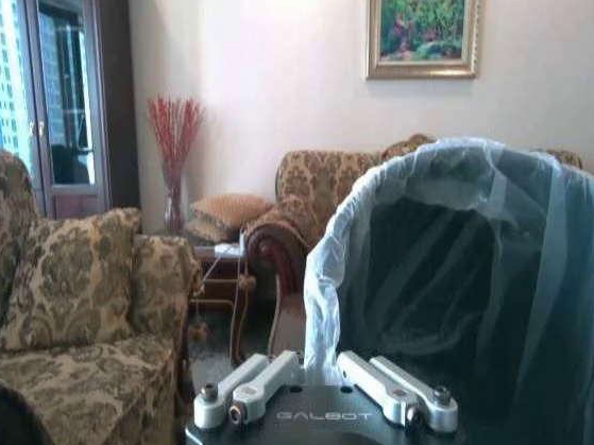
[request] Farther one, the point at (333, 201) or the point at (22, 368)?
[reply] The point at (333, 201)
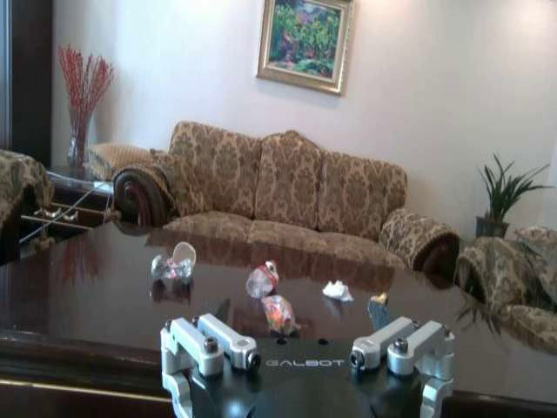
[request] Farther one, the point at (48, 104) or the point at (238, 222)?
[reply] The point at (48, 104)
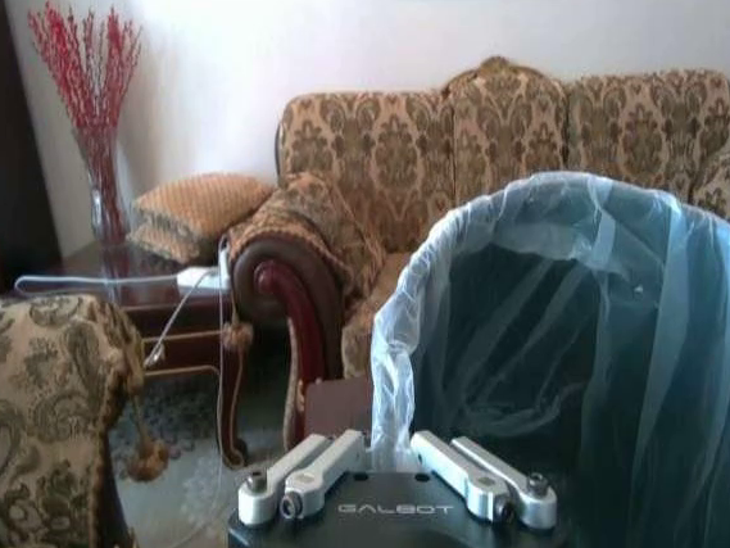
[request] Farther one, the point at (608, 126) or the point at (146, 513)?
[reply] The point at (608, 126)
